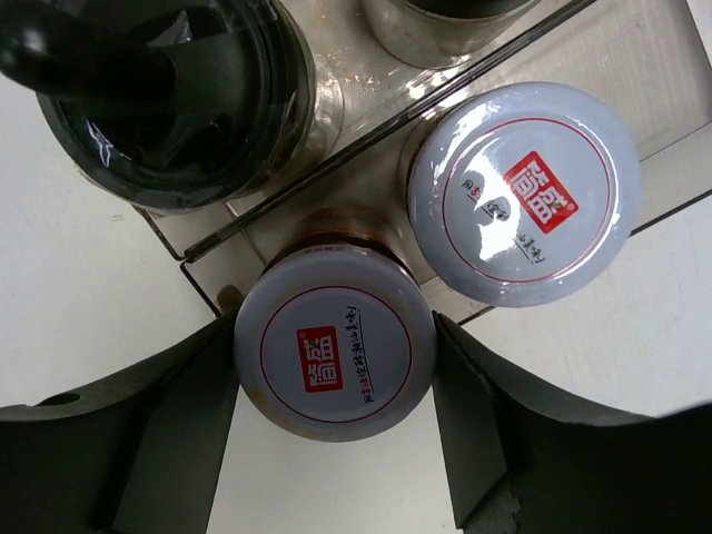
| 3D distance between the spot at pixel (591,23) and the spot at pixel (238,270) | 20.1cm |
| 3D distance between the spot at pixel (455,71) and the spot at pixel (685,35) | 9.8cm |
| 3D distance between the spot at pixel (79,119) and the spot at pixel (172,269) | 14.2cm |
